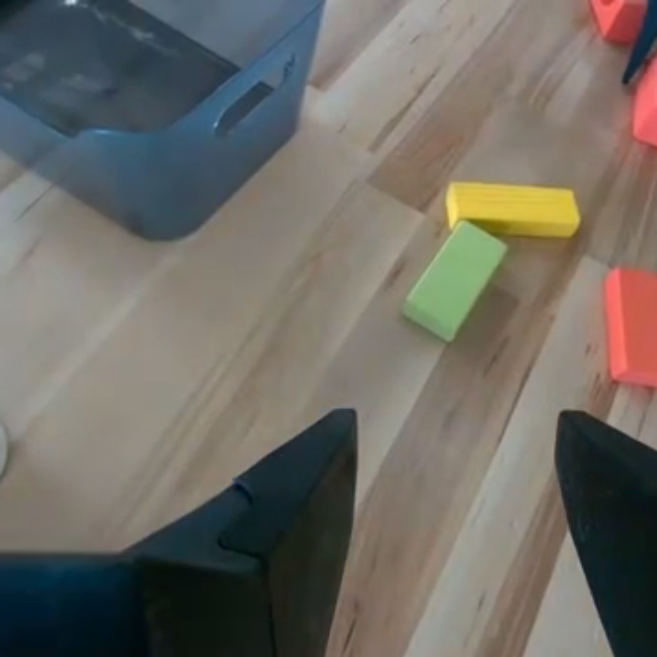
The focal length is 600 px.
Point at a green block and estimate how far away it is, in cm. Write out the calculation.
Location: (464, 265)
Edge pixels: (431, 265), (480, 295)
Apparent span = √((480 − 431)² + (295 − 265)²) = 57 px
Real span ≈ 2.8 cm
Depth = focal length × real span ÷ apparent span = 600 × 2.8 ÷ 57 = 29.5 cm
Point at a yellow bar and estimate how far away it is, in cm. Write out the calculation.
Location: (508, 210)
Edge pixels: (447, 205), (578, 214)
Apparent span = √((578 − 447)² + (214 − 205)²) = 131 px
Real span ≈ 7.3 cm
Depth = focal length × real span ÷ apparent span = 600 × 7.3 ÷ 131 = 33.4 cm
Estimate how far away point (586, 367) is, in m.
0.30
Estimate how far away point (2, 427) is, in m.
0.23
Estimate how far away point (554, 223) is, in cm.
32.5
